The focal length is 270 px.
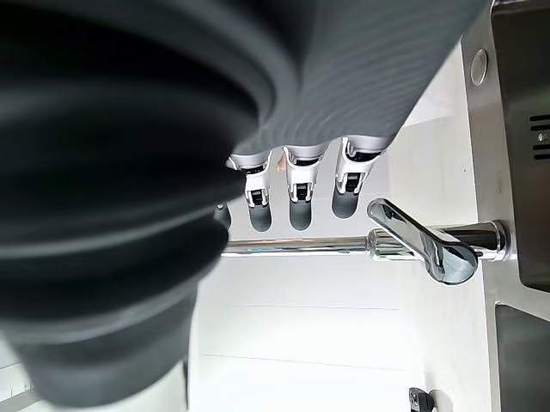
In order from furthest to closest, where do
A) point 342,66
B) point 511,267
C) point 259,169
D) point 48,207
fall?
point 511,267, point 259,169, point 342,66, point 48,207

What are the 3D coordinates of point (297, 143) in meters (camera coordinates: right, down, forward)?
(0.013, -0.028, 0.100)

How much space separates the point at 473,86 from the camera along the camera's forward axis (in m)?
0.318

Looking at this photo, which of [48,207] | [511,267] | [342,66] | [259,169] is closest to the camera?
[48,207]

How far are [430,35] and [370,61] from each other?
0.56 inches

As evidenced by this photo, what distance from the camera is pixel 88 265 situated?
5.5 centimetres

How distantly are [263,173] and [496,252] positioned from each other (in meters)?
0.269

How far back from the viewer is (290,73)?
6.8 centimetres

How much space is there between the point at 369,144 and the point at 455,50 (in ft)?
1.485

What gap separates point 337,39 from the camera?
6.2cm

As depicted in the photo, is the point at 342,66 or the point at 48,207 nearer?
the point at 48,207

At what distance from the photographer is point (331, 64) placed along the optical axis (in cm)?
6.9

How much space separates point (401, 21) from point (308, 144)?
0.045 m

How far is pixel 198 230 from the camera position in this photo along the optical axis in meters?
0.068

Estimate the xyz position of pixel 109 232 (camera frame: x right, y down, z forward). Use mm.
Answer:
(-31, 3, 55)

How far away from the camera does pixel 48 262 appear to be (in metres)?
0.053

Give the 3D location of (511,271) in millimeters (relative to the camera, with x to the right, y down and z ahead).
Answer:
(248, 52, 270)

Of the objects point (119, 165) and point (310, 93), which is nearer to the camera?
point (119, 165)

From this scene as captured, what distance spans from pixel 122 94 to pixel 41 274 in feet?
0.126

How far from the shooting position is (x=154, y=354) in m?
0.072

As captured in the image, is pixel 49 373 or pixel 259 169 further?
pixel 259 169

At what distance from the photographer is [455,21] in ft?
0.210

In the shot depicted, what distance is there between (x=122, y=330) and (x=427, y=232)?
264 mm
